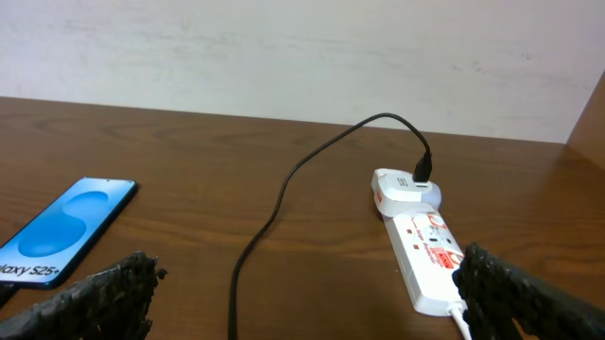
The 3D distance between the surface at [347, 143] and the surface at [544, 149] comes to 15.2 in.
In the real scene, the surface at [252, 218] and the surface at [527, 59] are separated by 22.5 in, point to point.
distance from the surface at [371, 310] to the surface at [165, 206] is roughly 10.2 in
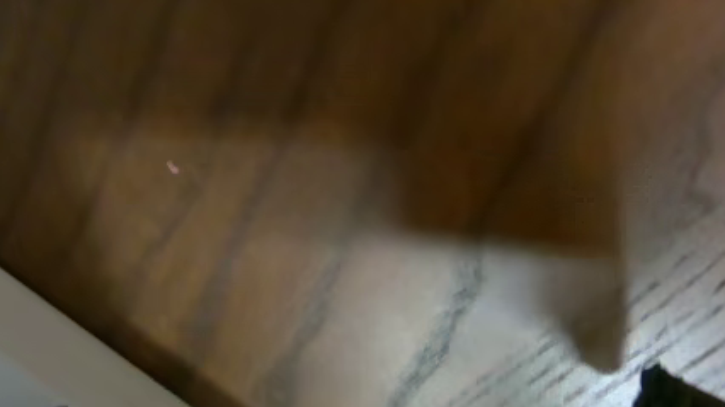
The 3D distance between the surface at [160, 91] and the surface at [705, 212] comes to 3.7 in.
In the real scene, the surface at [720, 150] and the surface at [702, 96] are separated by 0.4 in, point to point.
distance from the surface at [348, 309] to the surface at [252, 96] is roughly 1.7 in
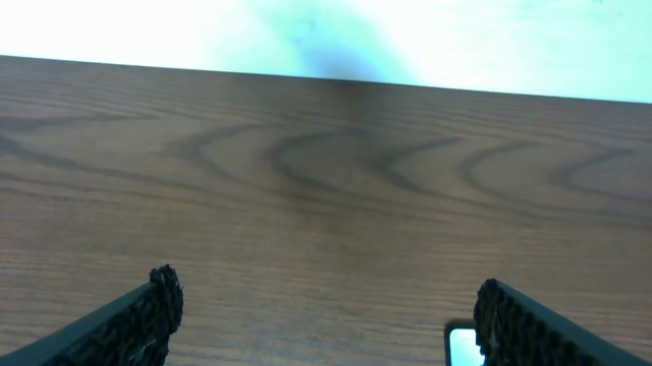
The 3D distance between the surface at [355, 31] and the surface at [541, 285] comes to 12.4 in.
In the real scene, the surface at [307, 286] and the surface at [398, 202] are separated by 4.8 in, point to point.
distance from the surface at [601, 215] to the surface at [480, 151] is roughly 5.5 in
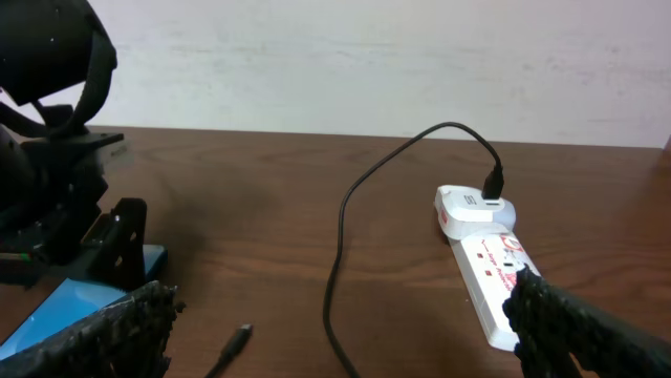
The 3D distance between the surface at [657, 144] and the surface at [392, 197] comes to 20.8 in.
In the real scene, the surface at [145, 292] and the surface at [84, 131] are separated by 9.4 in, point to point.
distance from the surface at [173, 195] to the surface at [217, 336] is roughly 9.2 in
